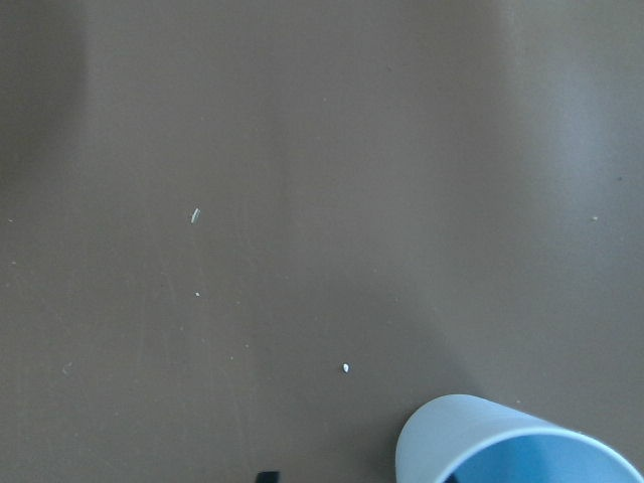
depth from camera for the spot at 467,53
~23 centimetres
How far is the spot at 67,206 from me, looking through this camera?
~22 centimetres
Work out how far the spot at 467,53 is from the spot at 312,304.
~14 centimetres
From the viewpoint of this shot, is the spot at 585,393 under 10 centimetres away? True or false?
False
